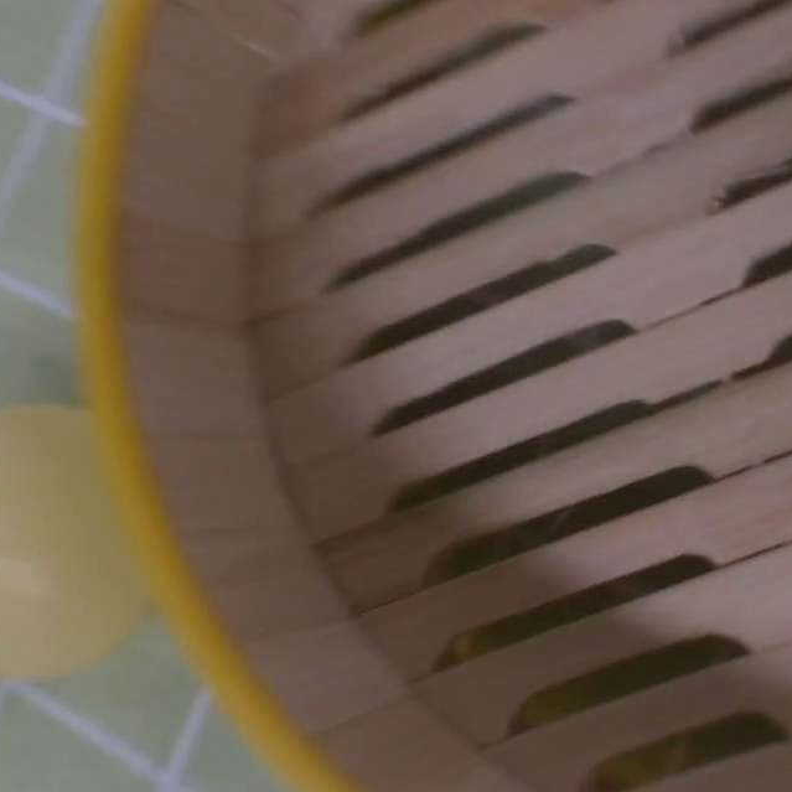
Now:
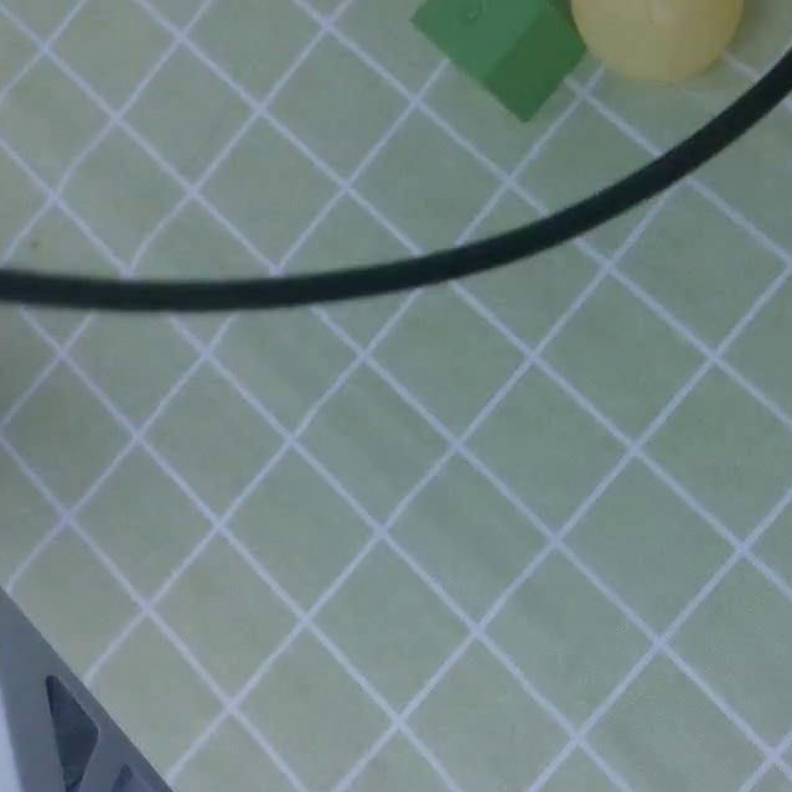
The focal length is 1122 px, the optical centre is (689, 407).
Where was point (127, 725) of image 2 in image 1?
out of view
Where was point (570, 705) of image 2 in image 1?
out of view
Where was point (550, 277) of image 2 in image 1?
out of view
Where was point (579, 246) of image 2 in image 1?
out of view
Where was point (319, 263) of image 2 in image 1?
out of view
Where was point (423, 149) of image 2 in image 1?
out of view
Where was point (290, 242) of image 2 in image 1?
out of view
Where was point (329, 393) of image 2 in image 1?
out of view
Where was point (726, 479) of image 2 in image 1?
out of view
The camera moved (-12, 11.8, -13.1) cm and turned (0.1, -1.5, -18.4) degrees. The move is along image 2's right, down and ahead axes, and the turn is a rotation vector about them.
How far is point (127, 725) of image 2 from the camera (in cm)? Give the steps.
Match in image 1: out of view, so can't triangulate
Depth by eye ~ 39.2 cm
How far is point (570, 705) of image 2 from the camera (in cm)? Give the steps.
Match in image 1: out of view, so can't triangulate
Depth by eye ~ 35.4 cm
